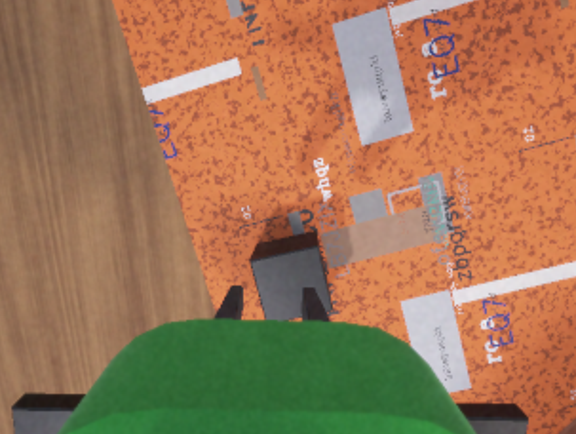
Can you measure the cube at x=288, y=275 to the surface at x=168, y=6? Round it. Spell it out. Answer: Fifteen centimetres.
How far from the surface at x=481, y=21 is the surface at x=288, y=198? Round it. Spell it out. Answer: Thirteen centimetres.
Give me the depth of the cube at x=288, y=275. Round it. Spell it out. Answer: Twenty centimetres.
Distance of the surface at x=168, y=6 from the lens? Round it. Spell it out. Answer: Twenty-one centimetres.
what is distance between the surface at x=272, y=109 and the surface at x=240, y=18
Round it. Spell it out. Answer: Five centimetres.
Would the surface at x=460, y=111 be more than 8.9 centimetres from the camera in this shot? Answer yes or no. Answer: Yes.
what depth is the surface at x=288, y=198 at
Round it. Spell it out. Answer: Twenty-three centimetres.
